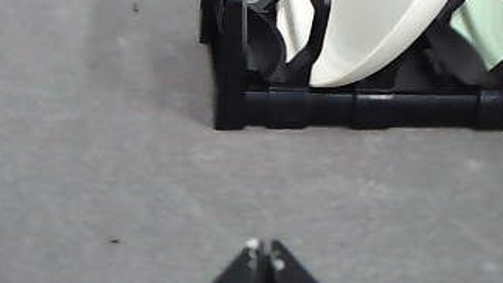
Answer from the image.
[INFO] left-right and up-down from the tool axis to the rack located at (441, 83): right by 10.9 cm, down by 5.8 cm
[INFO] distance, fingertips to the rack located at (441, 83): 32.5 cm
